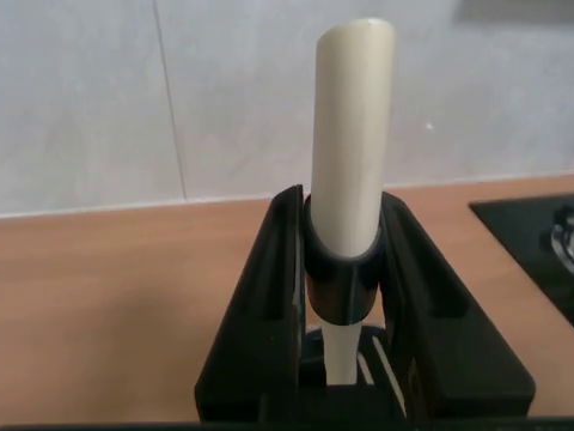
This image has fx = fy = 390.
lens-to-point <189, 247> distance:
23 in.
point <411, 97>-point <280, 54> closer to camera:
Point <280, 54>.
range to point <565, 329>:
18 in.
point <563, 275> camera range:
21 in.
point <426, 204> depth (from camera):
27 in.
